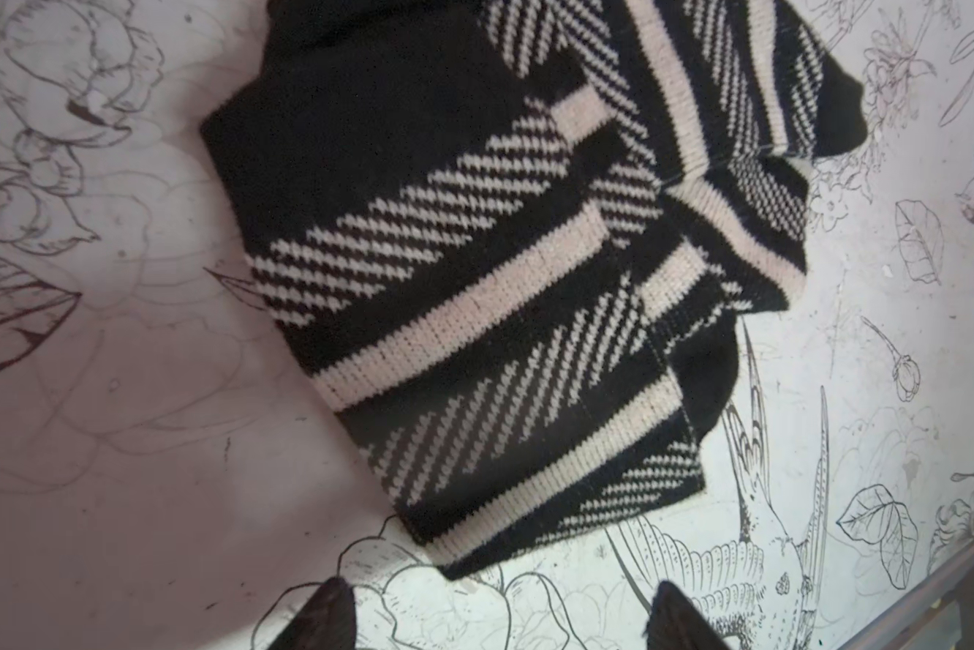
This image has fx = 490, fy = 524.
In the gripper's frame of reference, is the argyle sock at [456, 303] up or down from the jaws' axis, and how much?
Shift 0.044 meters up.
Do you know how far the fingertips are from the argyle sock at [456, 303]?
I estimate 0.058 meters.
